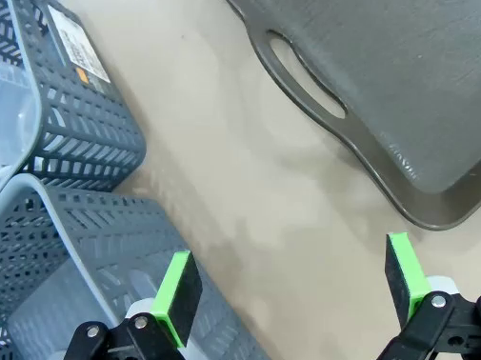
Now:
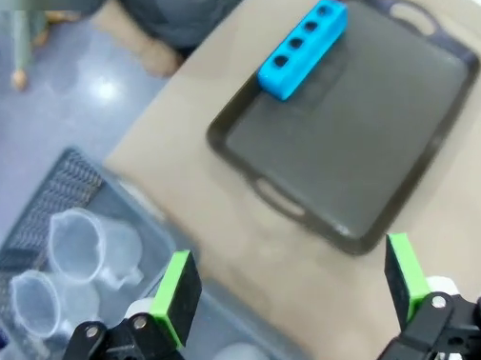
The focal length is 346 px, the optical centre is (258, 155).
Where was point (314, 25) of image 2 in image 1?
out of view
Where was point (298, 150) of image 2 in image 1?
[360, 4]
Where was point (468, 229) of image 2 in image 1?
out of view
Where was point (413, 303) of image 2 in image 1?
on the gripper
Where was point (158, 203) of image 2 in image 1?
[109, 57]
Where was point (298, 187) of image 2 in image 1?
[346, 67]
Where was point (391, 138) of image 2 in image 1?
out of view
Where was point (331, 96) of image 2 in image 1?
out of view
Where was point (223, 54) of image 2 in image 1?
out of view
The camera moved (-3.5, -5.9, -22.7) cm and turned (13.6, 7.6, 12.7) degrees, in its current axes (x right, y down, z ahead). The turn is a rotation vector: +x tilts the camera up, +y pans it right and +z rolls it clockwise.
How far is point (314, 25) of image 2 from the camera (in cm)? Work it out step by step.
Same point in image 1: out of view, so can't triangulate
Estimated depth ~ 49.3 cm
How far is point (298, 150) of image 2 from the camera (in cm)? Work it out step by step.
Same point in image 1: (360, 4)
Lens distortion: too large to triangulate
Estimated depth ~ 49.8 cm
